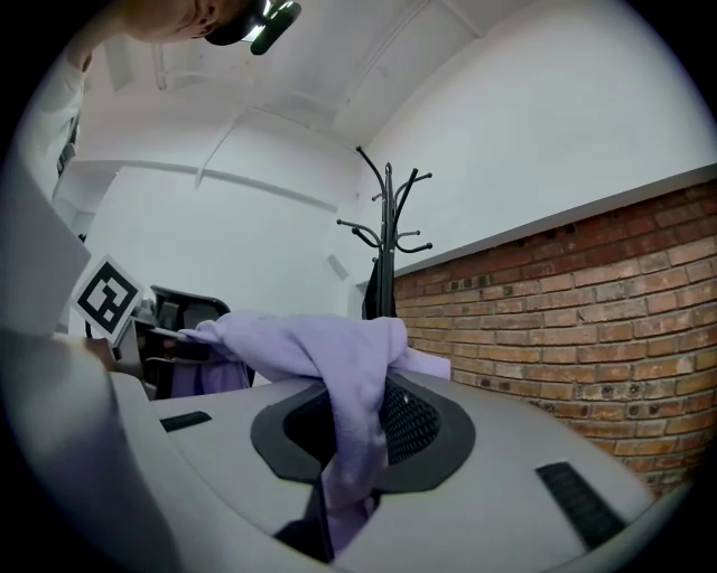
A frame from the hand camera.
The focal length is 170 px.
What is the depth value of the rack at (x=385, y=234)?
19.9 inches
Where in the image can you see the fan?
No fan in view, so I can't say.
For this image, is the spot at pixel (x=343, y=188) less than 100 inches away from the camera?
yes
